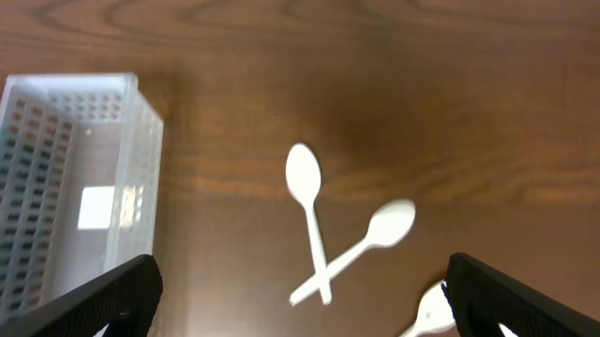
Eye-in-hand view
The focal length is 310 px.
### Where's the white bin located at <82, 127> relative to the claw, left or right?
left

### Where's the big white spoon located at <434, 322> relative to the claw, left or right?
right

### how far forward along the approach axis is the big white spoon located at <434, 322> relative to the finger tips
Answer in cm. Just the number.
14.7

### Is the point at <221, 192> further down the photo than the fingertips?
no

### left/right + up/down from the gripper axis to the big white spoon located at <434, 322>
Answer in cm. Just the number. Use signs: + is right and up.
[14.2, -20.6]

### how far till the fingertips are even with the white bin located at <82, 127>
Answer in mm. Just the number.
274

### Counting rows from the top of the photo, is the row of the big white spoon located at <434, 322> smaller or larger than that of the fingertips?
larger

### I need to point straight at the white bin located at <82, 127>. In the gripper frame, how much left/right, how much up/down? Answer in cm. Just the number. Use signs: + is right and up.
[-25.9, -3.6]

